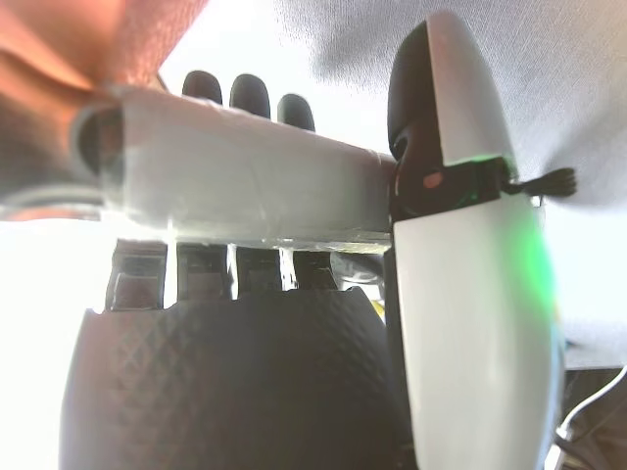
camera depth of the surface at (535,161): 15.6 cm.
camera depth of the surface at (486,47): 11.6 cm.
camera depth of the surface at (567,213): 18.3 cm.
